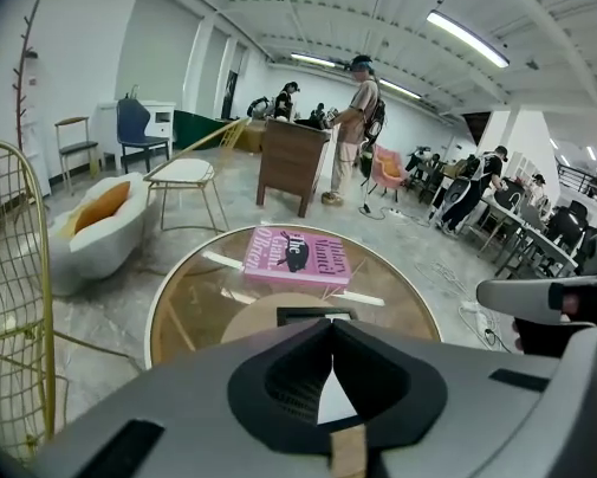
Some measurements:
**For this image, determine the depth of the point at 257,212. (in m) Leave out the unit.**
1.52

**How far apart are the pink book @ 294,257 and the point at 193,126 in real space, point to point (m)? Leave out the unit.**
3.35

**distance camera the pink book @ 294,257
(in m) Leave out the unit.**
0.41

**Estimate how far from the lens the point at 409,272 is. (in m) Leave out the unit.**
1.24

**Estimate depth: the point at 465,86. (in m) Leave out the unit.**
1.99

